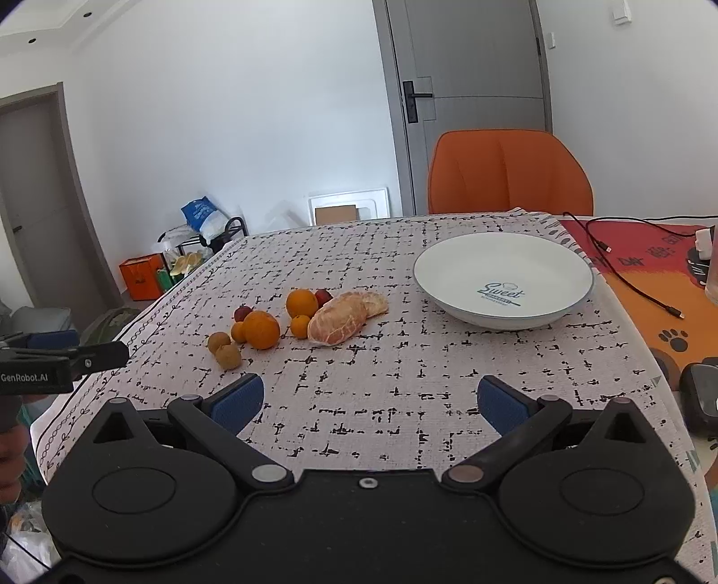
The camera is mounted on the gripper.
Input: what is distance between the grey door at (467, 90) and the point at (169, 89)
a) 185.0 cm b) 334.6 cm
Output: a
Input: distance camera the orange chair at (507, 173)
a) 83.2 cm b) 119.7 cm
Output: a
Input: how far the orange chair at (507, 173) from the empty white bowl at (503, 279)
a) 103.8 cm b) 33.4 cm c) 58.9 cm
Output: c
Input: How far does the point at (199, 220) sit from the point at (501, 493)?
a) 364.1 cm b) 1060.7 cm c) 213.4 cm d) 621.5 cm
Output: c
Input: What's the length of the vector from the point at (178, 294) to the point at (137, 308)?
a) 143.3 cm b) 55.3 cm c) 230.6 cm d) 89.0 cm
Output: c
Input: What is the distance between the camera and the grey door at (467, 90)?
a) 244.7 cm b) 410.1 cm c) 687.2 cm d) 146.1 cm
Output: d
